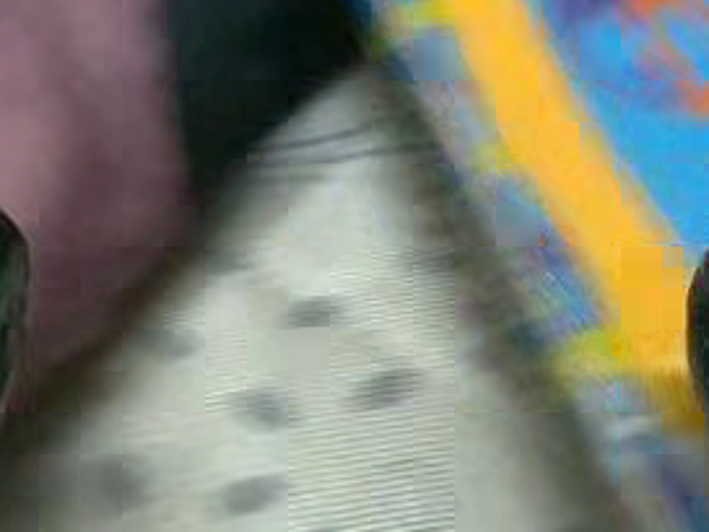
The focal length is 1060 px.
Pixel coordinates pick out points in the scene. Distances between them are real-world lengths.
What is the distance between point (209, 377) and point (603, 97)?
2.61 inches

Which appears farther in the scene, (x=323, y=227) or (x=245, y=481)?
(x=323, y=227)

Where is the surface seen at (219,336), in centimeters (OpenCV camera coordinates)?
(-1.9, 1.0, 14.6)

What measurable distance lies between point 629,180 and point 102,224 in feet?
0.221

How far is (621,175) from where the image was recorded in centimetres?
13.7

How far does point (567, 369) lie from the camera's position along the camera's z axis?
126 millimetres

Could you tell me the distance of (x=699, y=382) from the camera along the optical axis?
0.105 metres

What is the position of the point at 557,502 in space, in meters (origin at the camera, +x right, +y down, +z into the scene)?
(0.025, 0.029, 0.133)

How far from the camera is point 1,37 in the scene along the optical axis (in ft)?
0.385

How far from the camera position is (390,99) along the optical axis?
166 millimetres

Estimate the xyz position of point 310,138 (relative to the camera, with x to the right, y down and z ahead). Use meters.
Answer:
(-0.007, -0.020, 0.163)

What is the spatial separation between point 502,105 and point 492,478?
49mm

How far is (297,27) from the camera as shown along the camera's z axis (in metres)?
0.155

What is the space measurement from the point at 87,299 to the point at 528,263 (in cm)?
5.4

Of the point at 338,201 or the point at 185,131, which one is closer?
the point at 185,131

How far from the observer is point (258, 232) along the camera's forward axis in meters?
0.155

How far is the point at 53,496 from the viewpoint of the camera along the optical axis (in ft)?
0.428

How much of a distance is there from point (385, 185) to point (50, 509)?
0.067 meters

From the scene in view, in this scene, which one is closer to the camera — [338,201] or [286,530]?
[286,530]

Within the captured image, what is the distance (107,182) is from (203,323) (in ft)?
0.095

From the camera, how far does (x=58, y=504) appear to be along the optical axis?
130mm
